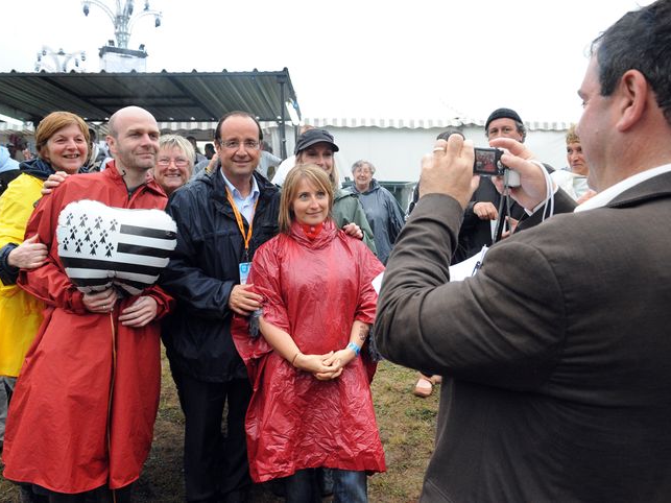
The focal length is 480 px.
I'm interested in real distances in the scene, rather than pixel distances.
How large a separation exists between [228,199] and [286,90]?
172 inches

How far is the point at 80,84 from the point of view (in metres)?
7.39

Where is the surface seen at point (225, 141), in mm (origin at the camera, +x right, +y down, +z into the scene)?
(-642, -646, 2848)

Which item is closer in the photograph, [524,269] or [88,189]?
[524,269]

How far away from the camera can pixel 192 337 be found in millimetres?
2666

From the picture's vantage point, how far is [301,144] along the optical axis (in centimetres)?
366

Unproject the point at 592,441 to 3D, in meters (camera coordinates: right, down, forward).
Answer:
(0.44, 0.33, 0.82)

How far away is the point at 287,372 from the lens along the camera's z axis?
2415 mm

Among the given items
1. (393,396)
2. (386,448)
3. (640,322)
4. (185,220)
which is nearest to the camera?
(640,322)

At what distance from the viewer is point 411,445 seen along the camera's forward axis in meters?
3.66

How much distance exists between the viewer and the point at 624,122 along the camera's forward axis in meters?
0.88

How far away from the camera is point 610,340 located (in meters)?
0.76

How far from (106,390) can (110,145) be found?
1.29 meters

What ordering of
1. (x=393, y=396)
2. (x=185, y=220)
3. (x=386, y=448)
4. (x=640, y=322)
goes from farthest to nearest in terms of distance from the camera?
(x=393, y=396) > (x=386, y=448) > (x=185, y=220) > (x=640, y=322)

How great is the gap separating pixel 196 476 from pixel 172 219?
4.81ft

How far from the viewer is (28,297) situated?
2795mm

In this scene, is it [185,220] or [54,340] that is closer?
[54,340]

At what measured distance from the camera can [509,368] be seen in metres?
0.83

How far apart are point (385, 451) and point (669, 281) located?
318 cm

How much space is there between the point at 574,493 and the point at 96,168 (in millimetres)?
3985

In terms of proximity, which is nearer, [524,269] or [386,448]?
[524,269]

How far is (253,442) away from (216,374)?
1.40 feet

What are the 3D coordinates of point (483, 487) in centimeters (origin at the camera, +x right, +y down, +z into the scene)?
(29, 47, 95)
